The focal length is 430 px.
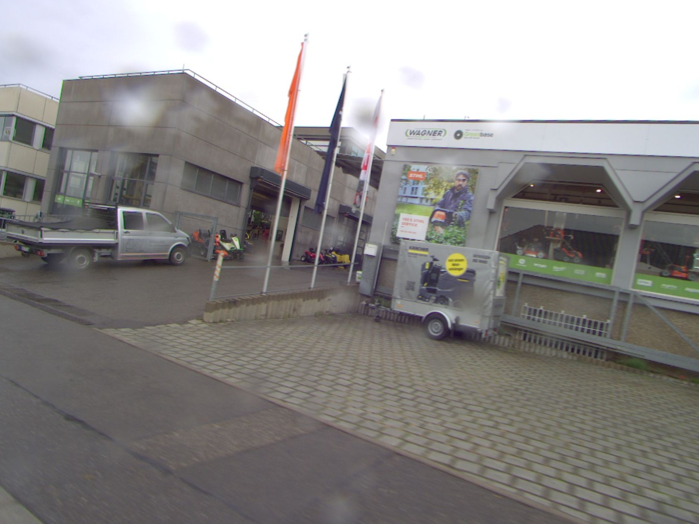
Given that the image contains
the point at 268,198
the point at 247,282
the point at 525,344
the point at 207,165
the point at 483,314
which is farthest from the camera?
the point at 268,198

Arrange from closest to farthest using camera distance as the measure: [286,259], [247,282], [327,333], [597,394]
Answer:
[597,394] < [327,333] < [247,282] < [286,259]

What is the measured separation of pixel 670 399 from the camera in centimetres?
758

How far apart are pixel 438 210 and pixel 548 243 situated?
5124mm

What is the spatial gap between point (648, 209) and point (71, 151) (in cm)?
2589

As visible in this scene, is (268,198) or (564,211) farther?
(268,198)

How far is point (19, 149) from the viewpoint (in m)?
26.7

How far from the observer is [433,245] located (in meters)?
11.2

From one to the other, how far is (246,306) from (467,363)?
4.86m

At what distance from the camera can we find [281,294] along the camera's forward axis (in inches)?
422

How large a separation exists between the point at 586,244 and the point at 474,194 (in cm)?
1816

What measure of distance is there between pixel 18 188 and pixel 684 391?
3897 centimetres

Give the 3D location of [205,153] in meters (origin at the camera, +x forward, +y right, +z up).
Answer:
(20.63, -6.74, 4.91)

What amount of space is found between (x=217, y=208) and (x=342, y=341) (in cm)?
1498

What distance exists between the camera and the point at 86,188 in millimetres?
22471

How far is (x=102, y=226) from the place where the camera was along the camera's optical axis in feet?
45.2

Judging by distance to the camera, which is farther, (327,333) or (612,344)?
(612,344)

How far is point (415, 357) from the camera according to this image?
8.20 m

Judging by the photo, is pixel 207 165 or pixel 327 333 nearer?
pixel 327 333

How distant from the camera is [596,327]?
1140 cm

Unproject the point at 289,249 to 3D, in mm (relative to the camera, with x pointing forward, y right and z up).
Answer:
(27288, -3738, 725)

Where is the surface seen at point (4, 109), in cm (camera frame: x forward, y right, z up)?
(2735, -2121, 901)

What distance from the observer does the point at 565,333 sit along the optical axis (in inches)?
445
